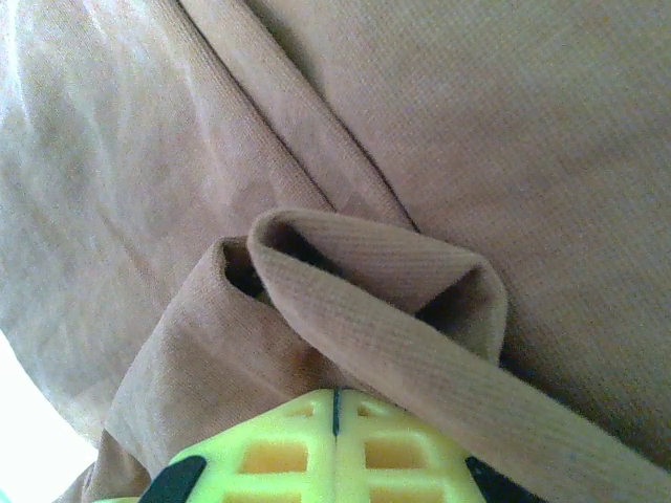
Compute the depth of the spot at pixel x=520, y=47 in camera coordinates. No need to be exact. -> In this image, the depth of the spot at pixel x=520, y=47 is roughly 7 centimetres.
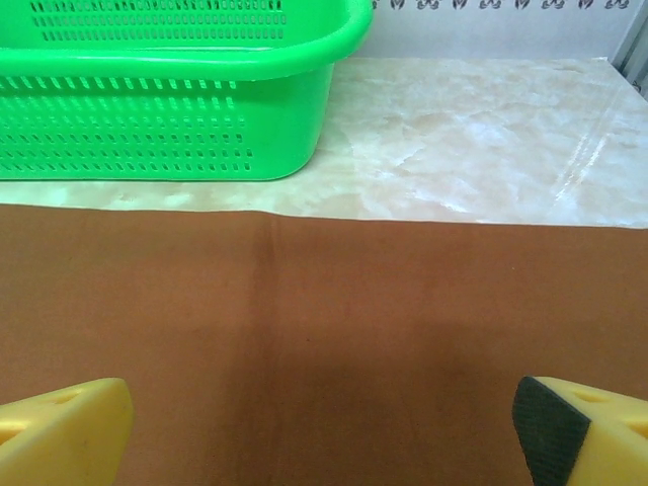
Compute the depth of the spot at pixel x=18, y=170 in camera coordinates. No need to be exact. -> In this image, the depth of the spot at pixel x=18, y=170 is roughly 25 centimetres.
